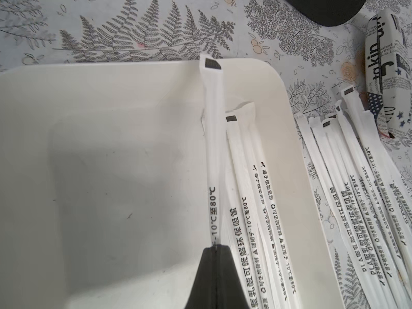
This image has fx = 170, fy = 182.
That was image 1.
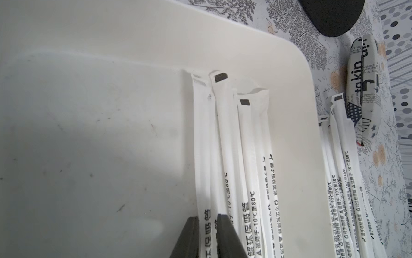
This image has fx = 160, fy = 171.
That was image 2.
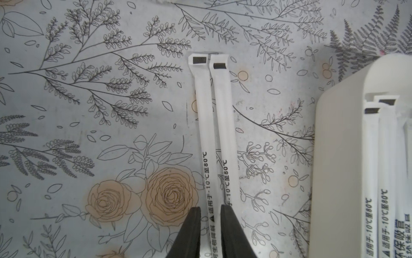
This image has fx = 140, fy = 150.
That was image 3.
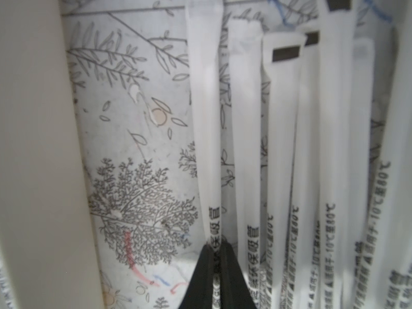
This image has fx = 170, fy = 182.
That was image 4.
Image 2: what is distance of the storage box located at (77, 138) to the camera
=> about 76 mm
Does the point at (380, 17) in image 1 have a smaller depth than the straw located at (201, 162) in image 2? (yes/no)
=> no
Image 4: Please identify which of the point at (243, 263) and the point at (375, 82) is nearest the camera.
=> the point at (375, 82)
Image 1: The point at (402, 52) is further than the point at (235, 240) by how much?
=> about 61 mm
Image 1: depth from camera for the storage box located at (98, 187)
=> about 127 mm
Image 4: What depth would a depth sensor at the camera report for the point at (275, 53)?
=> about 67 mm
